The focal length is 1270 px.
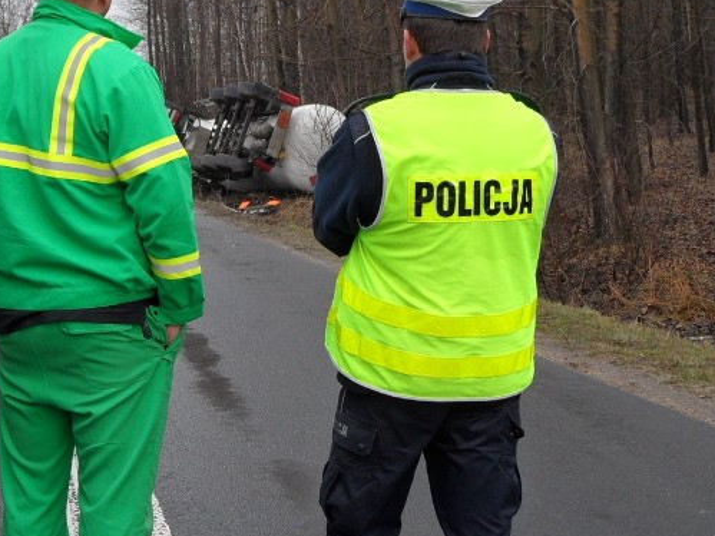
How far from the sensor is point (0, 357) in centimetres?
337

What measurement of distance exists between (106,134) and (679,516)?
3553mm

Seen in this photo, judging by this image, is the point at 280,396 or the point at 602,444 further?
the point at 280,396

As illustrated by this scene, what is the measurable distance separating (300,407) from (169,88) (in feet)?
196

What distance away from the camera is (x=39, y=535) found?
3316 millimetres

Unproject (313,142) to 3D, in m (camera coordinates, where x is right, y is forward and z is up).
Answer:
(-0.83, 23.54, 2.33)

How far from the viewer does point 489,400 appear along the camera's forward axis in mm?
3438

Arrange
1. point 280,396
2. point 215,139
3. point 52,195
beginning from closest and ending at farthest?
point 52,195
point 280,396
point 215,139

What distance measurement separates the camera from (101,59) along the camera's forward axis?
3.20 meters

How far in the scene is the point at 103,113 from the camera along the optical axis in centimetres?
316

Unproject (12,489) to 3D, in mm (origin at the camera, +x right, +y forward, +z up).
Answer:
(-924, 3363, -593)

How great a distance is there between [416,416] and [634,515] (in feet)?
8.70

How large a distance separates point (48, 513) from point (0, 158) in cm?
95

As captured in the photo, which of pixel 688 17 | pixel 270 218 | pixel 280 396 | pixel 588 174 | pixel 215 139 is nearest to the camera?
pixel 280 396

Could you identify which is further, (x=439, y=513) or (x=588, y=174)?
(x=588, y=174)

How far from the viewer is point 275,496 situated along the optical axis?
19.7 ft

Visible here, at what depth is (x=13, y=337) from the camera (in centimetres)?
328

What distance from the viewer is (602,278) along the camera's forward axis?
567 inches

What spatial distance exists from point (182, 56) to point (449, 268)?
205 feet

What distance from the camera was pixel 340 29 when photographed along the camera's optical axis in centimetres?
2706

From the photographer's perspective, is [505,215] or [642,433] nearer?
[505,215]

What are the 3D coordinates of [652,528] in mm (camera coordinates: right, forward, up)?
(1249, 5559, -1103)

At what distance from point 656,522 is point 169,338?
3016mm
